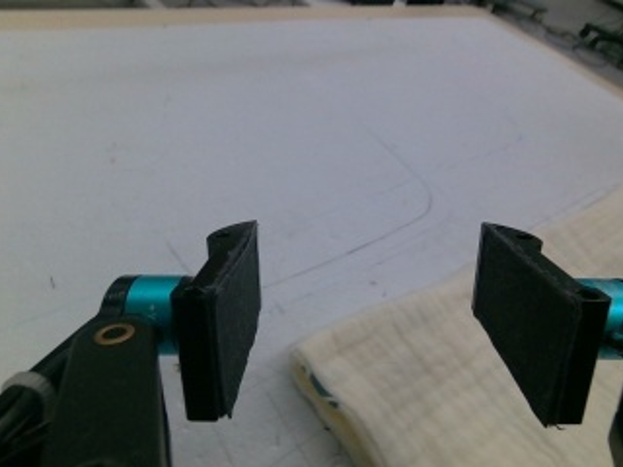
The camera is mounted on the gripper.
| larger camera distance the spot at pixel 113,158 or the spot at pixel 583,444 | The spot at pixel 113,158. |
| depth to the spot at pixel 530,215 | 9.7 inches. |
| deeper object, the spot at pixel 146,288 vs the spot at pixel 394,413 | The spot at pixel 394,413. |
